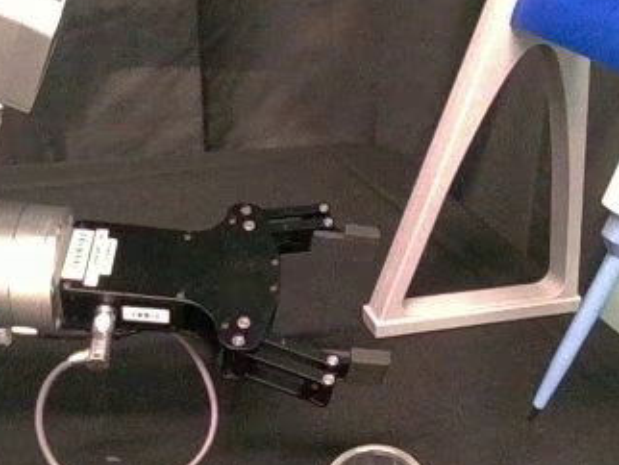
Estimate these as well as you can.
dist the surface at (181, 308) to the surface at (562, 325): 0.316 metres.
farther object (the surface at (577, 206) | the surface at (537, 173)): The surface at (537, 173).
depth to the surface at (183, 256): 0.350 metres.
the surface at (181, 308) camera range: 0.336 metres.
